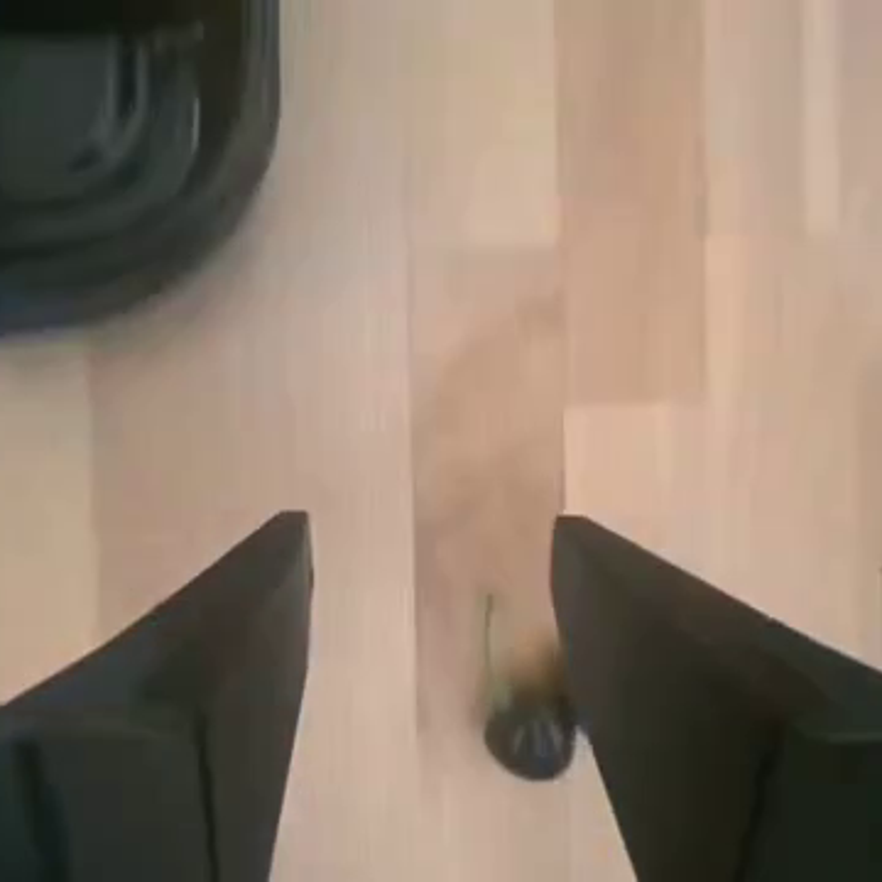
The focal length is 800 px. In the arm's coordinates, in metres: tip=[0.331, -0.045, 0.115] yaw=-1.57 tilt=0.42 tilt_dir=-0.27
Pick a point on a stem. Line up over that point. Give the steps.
Stem: at (491, 657)
Going straight down, the gripper lands at: (341, 524)
Offset right in the image ≈ 0.046 m
Offset up in the image ≈ -0.041 m
Image right, in the arm's axes = (cos(yaw), sin(yaw)) = (cos(-1.57), sin(-1.57)) = (0.001, -1.000)
Image up, in the arm's axes = (-sin(yaw), cos(yaw)) = (1.000, 0.001)
Move = offset right × image right + offset up × image up = 0.046 × (0.001, -1.000) + (-0.041) × (1.000, 0.001) = (-0.041, -0.046) m
New position = tip + move = (0.331, -0.045) + (-0.041, -0.046) = (0.290, -0.091) m
Distance to move = √((-0.041)² + (-0.046)²) = 0.062 m
Already lined up (within 0.02 m)? 0.062 ≥ 0.02, so no
